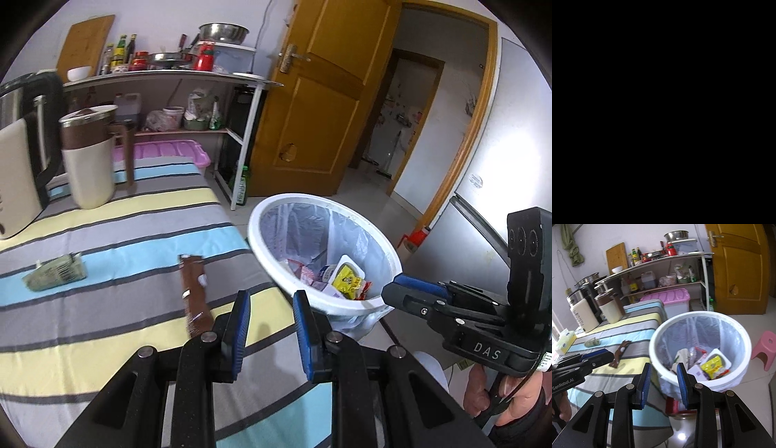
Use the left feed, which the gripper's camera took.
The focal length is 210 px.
[request] The brown wrapper seen at (193, 290) — depth?
[reply] Somewhere near 17.6 centimetres.
[request] What's the 3D distance the point at (155, 330) to the brown wrapper seen at (193, 290)?
[reply] Roughly 5.1 centimetres.
[request] I need to know: is the point at (203, 105) over 200 centimetres from the camera? Return a boolean.
[reply] false
[request] Of the point at (144, 215) and the point at (231, 295), which one is farther from the camera?
[reply] My answer is the point at (144, 215).
[request] The point at (231, 295) to the point at (203, 105), how far?
[reply] About 113.1 centimetres.
[request] Give me the direct distance from the point at (129, 97) to the point at (309, 149).
[reply] Close to 114.5 centimetres.
